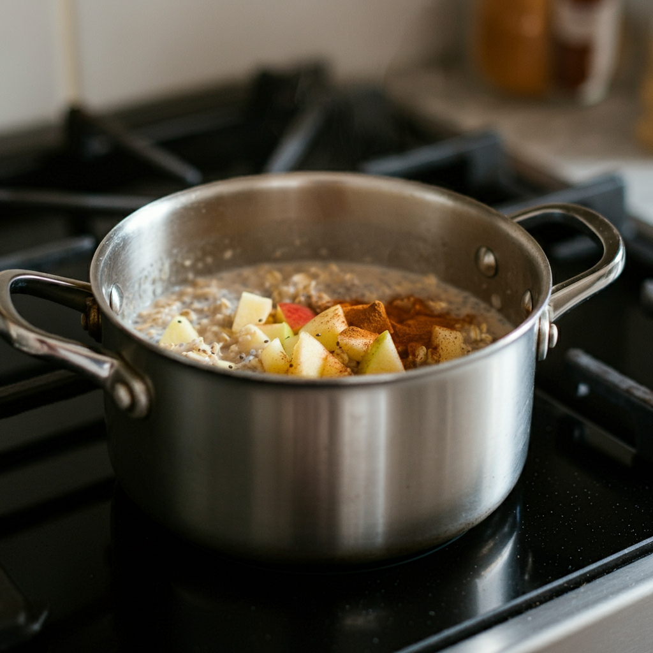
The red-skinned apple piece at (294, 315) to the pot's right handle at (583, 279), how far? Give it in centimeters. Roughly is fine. 13cm
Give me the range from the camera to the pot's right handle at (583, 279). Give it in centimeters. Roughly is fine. 47cm
